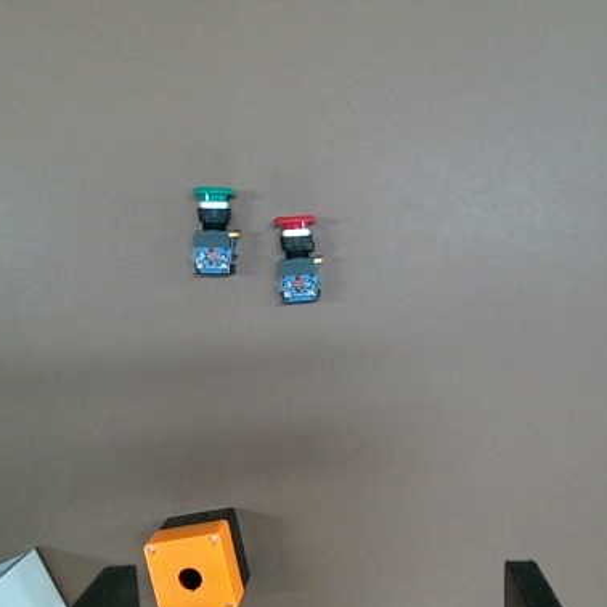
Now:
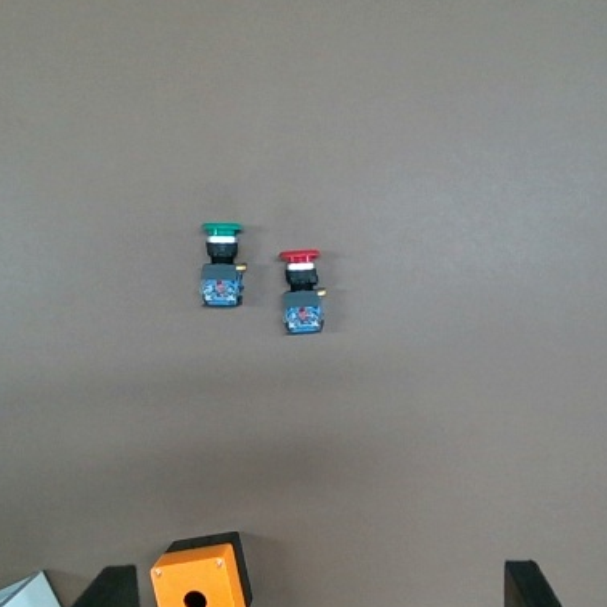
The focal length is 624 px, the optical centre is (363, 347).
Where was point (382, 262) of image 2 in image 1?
[382, 228]
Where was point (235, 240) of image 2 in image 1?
[227, 205]
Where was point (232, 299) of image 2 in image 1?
[225, 267]
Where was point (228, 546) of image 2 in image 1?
[224, 523]
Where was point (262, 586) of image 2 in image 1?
[259, 563]
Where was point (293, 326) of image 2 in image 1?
[288, 296]
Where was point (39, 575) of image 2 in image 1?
[31, 553]
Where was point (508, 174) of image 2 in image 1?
[513, 135]
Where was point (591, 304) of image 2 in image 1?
[599, 271]
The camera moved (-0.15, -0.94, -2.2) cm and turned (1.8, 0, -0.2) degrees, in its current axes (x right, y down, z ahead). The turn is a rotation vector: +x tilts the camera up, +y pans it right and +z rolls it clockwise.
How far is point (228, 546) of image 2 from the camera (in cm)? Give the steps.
Match in image 1: (224, 523)
Lens distortion: small
Corrected for the turn = (224, 523) rotated by (-1.8, 0, 0.2) degrees = (222, 544)
Parallax in x = 222 - 228 = -6 px, too small to triangulate
Estimated depth: about 61.0 cm
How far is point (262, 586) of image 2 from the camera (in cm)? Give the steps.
Match in image 1: (259, 563)
Lens distortion: small
Corrected for the turn = (259, 563) rotated by (-1.8, 0, 0.2) degrees = (257, 585)
Parallax in x = 257 - 262 = -5 px, too small to triangulate
Estimated depth: about 64.5 cm
